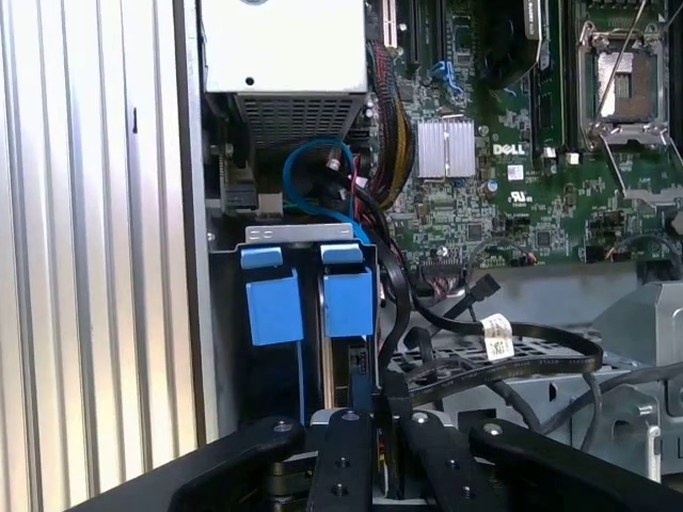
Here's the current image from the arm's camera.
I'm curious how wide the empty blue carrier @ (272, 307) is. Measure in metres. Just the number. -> 0.021
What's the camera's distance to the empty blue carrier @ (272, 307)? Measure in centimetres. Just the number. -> 17.2
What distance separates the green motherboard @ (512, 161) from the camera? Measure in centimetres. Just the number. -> 32.7
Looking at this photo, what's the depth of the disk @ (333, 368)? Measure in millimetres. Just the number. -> 182
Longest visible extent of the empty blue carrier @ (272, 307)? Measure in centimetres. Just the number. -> 4.0
